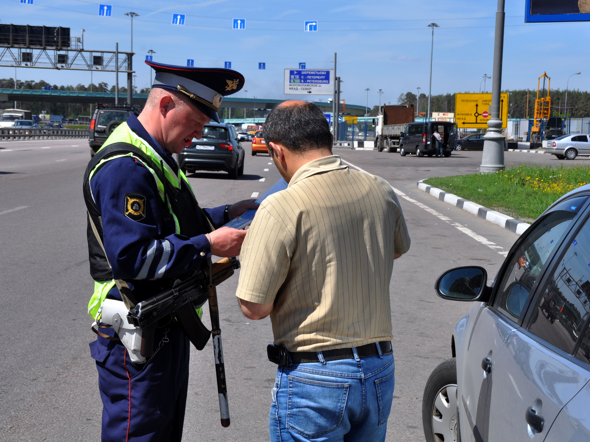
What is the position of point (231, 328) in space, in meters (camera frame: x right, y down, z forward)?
(-0.52, 0.88, 5.14)

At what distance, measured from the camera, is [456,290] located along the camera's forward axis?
266 centimetres

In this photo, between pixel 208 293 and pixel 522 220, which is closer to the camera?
pixel 208 293

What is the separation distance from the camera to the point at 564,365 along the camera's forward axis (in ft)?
5.29

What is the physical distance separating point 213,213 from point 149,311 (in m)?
0.88

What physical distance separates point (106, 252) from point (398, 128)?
44.3m

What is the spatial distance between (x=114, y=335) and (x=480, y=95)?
40941 mm

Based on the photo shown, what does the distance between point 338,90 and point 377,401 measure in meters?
65.1

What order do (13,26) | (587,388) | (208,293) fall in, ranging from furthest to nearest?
(13,26), (208,293), (587,388)

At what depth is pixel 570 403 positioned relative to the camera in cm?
145

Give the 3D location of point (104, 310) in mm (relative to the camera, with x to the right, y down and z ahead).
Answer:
(-657, 309, 2158)

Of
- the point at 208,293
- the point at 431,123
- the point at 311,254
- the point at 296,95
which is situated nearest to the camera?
the point at 311,254

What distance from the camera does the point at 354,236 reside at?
197cm

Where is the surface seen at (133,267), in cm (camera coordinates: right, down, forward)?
(-52, 15, 202)

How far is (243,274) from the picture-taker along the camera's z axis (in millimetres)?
1909

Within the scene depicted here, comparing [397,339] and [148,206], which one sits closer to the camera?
[148,206]

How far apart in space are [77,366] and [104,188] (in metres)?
2.51

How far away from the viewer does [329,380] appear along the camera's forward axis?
192 cm

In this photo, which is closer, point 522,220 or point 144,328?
point 144,328

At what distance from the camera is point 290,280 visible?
1.96 metres

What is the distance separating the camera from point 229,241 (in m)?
2.18

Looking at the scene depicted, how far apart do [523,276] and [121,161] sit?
59.8 inches

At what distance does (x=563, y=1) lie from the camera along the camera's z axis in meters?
15.0
